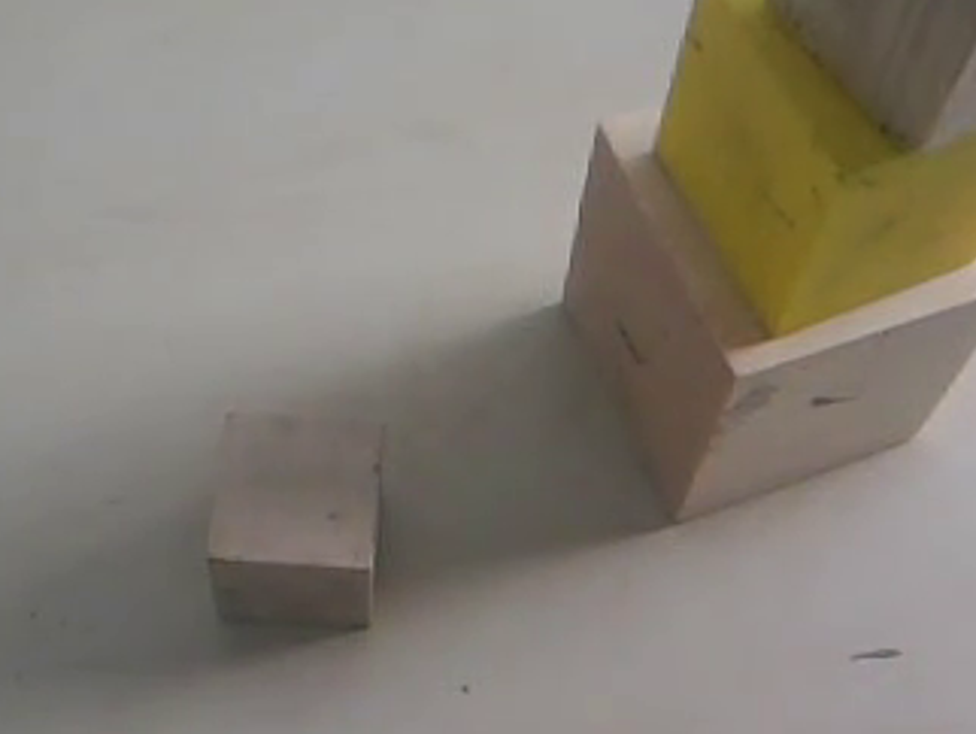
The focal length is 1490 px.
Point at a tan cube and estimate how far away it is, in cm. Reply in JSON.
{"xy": [741, 414], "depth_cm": 35.9}
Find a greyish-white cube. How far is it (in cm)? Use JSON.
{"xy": [295, 517], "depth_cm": 35.3}
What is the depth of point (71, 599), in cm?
37.8
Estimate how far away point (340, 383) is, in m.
0.417
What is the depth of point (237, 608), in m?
0.372
